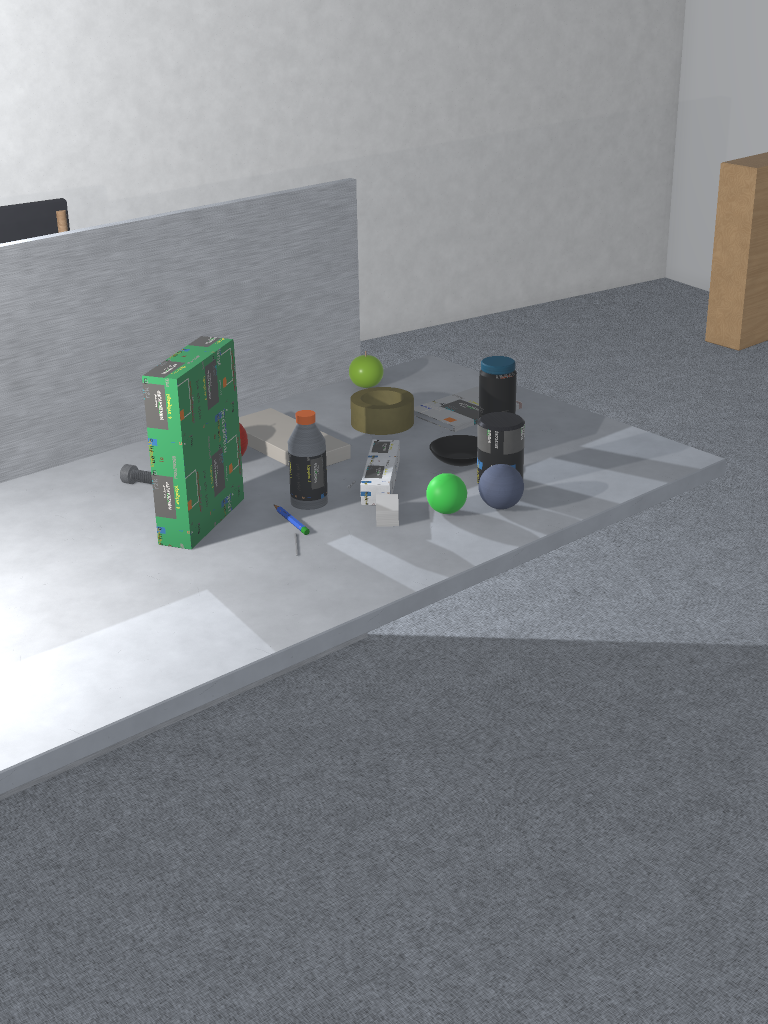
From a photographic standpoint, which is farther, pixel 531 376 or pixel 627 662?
pixel 531 376

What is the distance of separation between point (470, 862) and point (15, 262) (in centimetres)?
135.6

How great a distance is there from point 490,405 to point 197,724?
1079 millimetres

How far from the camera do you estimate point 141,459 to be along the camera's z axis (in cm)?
229.4

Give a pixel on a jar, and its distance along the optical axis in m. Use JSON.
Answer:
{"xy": [497, 385], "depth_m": 2.279}

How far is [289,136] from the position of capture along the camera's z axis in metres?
4.829

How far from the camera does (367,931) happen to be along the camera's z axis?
2.361 metres

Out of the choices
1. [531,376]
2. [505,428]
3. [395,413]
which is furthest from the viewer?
[531,376]

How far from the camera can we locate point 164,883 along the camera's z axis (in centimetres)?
248.2

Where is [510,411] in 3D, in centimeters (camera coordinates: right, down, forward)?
(21.4, -17.0, 230.7)

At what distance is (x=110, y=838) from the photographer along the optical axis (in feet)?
8.530

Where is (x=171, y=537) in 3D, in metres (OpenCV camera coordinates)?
(-0.310, 0.037, 1.988)

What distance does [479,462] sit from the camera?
7.054 feet

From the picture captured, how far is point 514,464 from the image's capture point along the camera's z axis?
83.95 inches

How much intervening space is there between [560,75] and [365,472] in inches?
145.15

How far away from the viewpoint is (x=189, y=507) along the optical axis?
77.21 inches

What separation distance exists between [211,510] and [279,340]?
0.846 m

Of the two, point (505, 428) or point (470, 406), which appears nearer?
point (505, 428)

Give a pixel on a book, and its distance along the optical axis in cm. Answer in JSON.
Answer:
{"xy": [454, 410], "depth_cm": 244.6}
